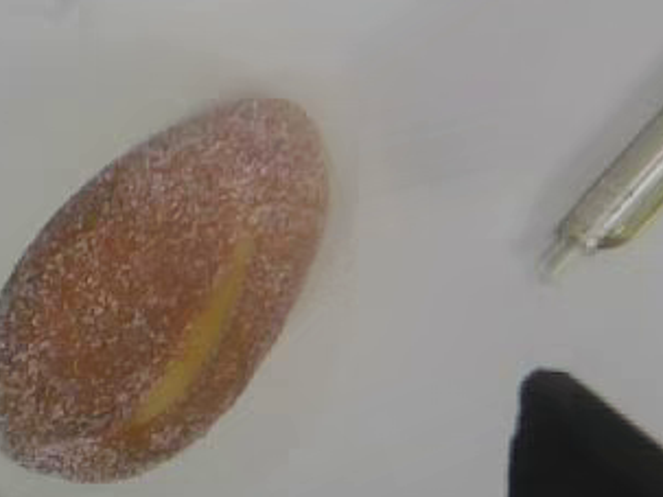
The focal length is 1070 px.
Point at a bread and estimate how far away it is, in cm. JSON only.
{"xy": [154, 292], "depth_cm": 23.9}
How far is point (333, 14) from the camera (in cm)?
29.0
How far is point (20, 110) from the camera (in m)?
0.306
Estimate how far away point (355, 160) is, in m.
0.291
